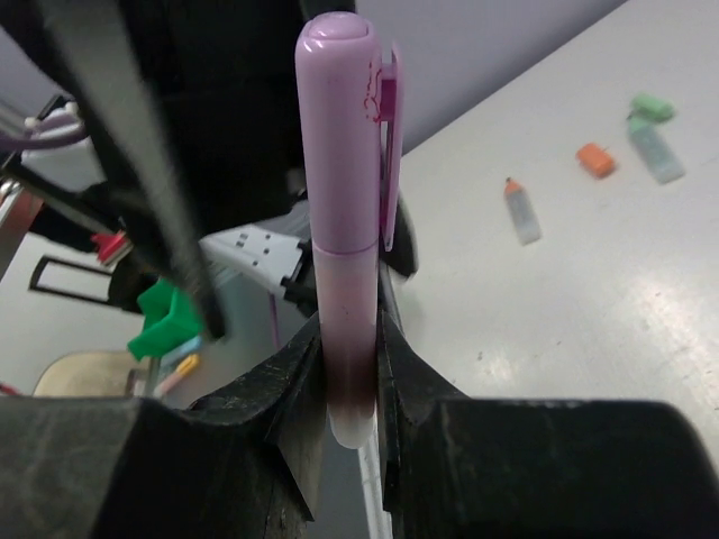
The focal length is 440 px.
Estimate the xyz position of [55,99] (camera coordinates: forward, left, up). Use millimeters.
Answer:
(425, 304, 164)

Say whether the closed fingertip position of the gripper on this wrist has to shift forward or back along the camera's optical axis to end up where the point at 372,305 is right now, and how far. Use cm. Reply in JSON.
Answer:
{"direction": "back", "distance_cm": 4.0}

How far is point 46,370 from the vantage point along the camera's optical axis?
1292mm

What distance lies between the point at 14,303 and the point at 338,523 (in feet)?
7.449

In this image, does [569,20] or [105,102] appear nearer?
[105,102]

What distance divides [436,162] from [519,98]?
0.492 feet

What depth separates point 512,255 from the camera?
20.55 inches

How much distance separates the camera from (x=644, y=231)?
442 millimetres

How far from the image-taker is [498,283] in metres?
0.517

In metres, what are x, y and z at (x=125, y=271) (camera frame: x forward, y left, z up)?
(1.778, 0.986, -0.016)

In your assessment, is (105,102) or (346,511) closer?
(346,511)

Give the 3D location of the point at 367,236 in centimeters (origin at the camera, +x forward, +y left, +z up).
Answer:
(9.5, 0.0, 0.7)

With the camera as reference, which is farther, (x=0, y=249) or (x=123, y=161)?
(x=0, y=249)

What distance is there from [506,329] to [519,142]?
10.75 inches

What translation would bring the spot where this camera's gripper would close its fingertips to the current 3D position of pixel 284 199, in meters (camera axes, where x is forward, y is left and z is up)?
(0.022, 0.027, 0.045)

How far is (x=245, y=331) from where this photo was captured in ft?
2.533

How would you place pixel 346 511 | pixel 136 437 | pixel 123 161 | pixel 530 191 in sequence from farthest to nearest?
pixel 530 191 > pixel 123 161 > pixel 346 511 > pixel 136 437

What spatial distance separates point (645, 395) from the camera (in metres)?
0.376

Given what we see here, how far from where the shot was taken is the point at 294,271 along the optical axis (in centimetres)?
49.5

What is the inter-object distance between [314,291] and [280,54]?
360 millimetres

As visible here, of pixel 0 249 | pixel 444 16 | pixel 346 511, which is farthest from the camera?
pixel 0 249

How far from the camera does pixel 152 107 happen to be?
11.5 cm

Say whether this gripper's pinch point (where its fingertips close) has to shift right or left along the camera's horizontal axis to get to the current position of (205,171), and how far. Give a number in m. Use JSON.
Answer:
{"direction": "left", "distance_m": 0.051}

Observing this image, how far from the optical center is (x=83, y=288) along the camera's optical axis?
1841 mm

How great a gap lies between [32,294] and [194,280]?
7.357ft

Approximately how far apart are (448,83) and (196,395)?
2.208ft

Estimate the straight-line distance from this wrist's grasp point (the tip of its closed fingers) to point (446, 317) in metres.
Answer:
0.405
